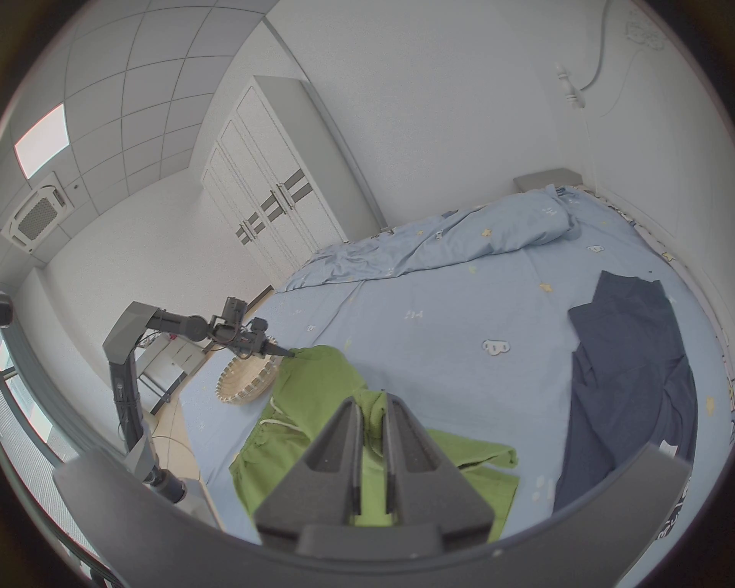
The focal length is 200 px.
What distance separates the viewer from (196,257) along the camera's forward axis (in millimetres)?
2592

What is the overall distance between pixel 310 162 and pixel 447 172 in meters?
1.011

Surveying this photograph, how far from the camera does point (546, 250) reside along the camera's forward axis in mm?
439

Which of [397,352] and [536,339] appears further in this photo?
[397,352]

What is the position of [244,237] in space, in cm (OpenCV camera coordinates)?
(-145.7, -68.4, 208.2)

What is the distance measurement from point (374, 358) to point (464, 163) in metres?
1.478

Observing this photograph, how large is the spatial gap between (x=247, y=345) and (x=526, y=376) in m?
0.573

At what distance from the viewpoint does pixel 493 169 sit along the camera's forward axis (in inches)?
43.48

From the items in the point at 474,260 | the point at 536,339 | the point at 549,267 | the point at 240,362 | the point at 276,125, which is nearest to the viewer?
the point at 536,339

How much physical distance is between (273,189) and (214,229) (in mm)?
2192

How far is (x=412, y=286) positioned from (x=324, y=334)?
33.0 cm

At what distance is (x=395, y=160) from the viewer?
1388mm

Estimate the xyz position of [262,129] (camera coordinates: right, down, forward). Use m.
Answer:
(-0.771, -1.228, 1.101)

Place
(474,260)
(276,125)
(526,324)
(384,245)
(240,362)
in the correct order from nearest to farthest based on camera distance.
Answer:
(526,324) < (474,260) < (240,362) < (384,245) < (276,125)

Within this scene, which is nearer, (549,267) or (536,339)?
(536,339)

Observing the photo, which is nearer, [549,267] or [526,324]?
[526,324]

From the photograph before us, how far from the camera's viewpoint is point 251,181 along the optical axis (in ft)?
4.858

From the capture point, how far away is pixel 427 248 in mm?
688

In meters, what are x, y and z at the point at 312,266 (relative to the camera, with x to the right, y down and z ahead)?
(-0.340, -0.180, 1.226)

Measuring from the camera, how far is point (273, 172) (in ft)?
4.388

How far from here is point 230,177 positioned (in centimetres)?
154.6

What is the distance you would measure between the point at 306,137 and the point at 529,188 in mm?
1520

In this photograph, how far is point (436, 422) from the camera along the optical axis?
0.909 ft
